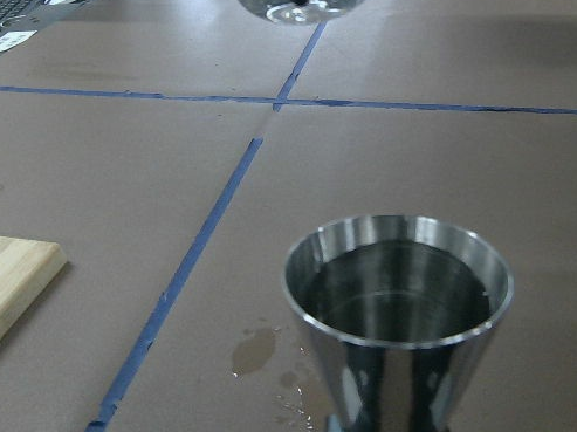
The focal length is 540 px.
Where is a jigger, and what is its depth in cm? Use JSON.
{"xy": [399, 297], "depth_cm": 15.1}
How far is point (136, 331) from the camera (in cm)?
33.1
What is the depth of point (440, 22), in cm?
71.9
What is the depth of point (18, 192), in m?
0.46
